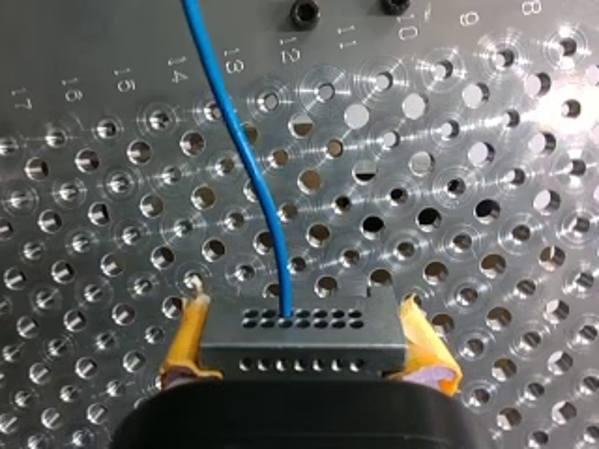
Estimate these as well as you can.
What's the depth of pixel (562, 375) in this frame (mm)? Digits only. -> 209
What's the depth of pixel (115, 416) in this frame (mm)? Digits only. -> 226
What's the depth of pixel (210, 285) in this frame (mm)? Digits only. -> 214
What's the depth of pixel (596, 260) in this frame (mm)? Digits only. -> 200
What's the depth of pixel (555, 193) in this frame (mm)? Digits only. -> 197
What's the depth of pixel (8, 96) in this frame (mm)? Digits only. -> 207
